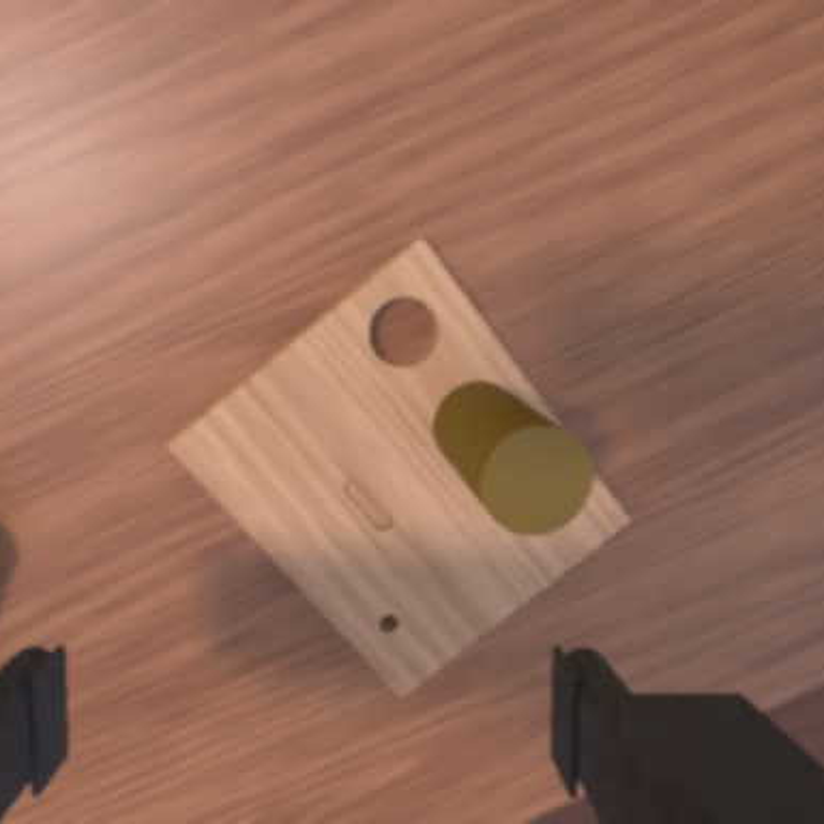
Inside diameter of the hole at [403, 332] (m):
0.022 m
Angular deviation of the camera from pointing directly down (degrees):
18 deg
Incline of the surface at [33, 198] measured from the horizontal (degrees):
0 deg
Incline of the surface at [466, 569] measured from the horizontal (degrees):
0 deg
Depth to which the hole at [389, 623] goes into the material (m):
0.007 m
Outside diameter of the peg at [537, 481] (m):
0.029 m
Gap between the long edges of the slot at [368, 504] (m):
0.007 m
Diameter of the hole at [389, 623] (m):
0.007 m
